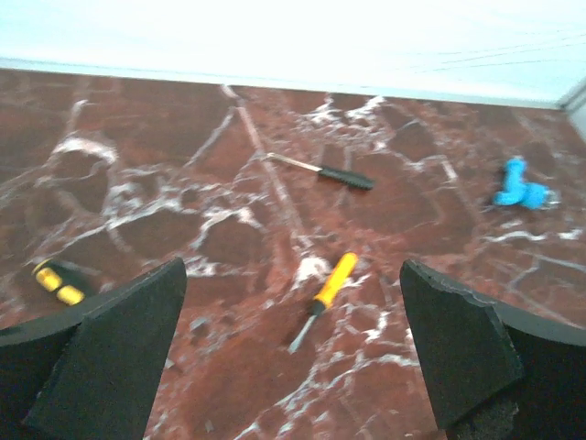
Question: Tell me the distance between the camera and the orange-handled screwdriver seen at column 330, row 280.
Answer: About 385 mm

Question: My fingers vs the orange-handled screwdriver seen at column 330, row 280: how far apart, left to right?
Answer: Right: 45 mm

